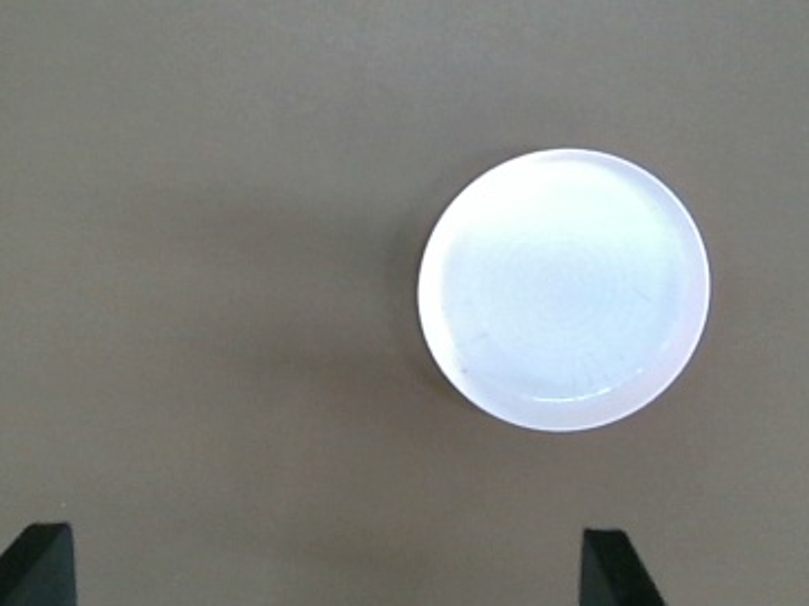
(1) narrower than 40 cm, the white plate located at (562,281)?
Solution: yes
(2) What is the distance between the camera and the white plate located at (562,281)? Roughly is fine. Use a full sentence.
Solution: The camera is separated from the white plate located at (562,281) by 56 cm.
